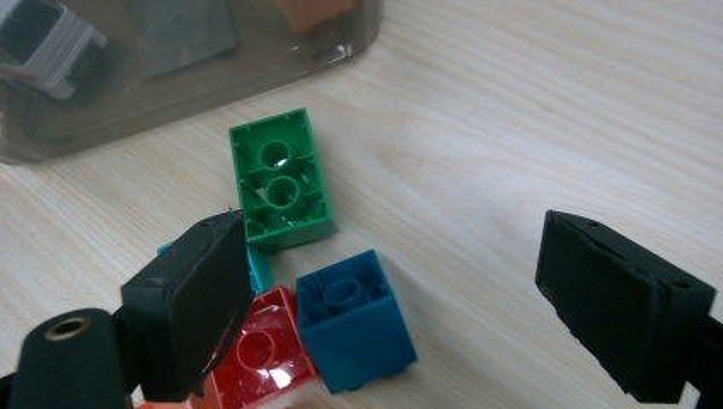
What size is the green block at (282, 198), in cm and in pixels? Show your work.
Physical span ≈ 5.1 cm
Edges: (263, 120), (294, 244)
Span in the image = √((294 − 263)² + (244 − 120)²) = 128 px
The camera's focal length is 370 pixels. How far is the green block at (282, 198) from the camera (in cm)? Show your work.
Distance from the camera = focal length × physical span ÷ span in the image = 370 × 5.1 ÷ 128 = 14.7 cm
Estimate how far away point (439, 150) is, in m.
0.162
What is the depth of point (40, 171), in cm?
17.7
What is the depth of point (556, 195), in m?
0.151
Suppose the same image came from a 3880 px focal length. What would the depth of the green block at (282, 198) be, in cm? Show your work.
Distance from the camera = focal length × physical span ÷ span in the image = 3880 × 5.1 ÷ 128 = 154.6 cm
